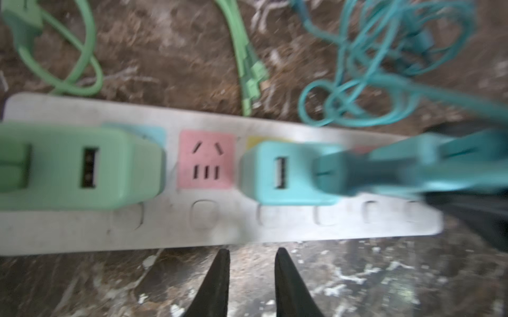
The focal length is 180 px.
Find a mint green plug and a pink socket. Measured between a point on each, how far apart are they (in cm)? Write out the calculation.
Mint green plug: at (82, 167), depth ≈ 5.7 cm
Pink socket: at (205, 162), depth ≈ 11.1 cm
Offset across the image ≈ 2.6 cm
Depth offset = 11.1 - 5.7 = 5.4 cm
Straight-line distance = sqrt(offset across the image^2 + depth offset^2) = sqrt(2.6^2 + 5.4^2) = 6.0 cm
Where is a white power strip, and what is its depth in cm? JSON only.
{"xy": [220, 230], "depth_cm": 10.9}
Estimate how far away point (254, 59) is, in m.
0.152
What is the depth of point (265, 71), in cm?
15.5
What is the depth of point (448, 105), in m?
0.208
